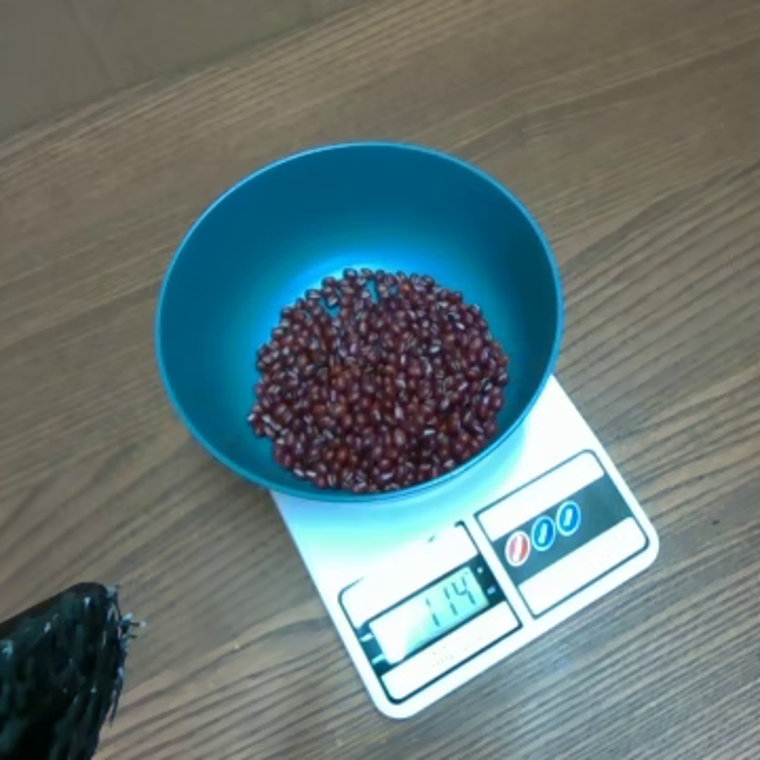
Measure how far the white scale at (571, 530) is from the gripper's fingertips.
1. 86 centimeters
2. 46 centimeters
3. 13 centimeters
4. 24 centimeters
4
quick check: the blue bowl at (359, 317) left or right of the tool tip
1. left
2. right
1
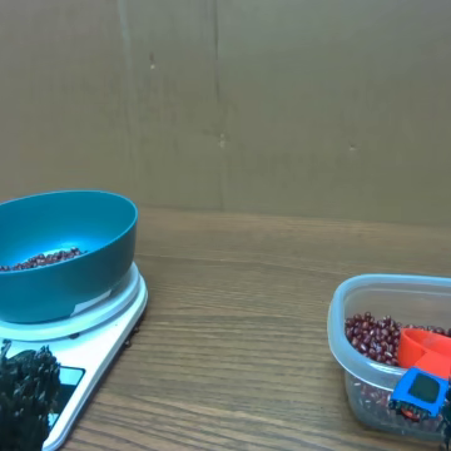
Measure how far the bowl at (35, 254) is from the gripper's fingertips.
1. 60 centimeters
2. 128 centimeters
3. 41 centimeters
4. 88 centimeters
3
quick check: the tub at (376, 372) left or right of the tool tip
1. right
2. left
1
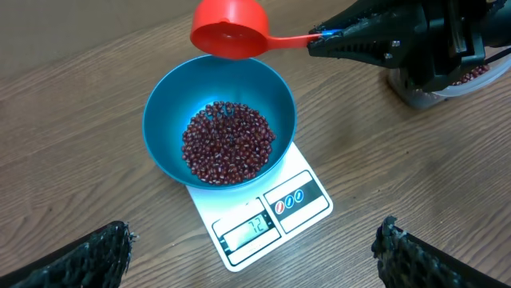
Measure how far the blue bowl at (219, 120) is from the gripper's fingertips.
1. 14 centimeters
2. 49 centimeters
3. 91 centimeters
4. 26 centimeters
4
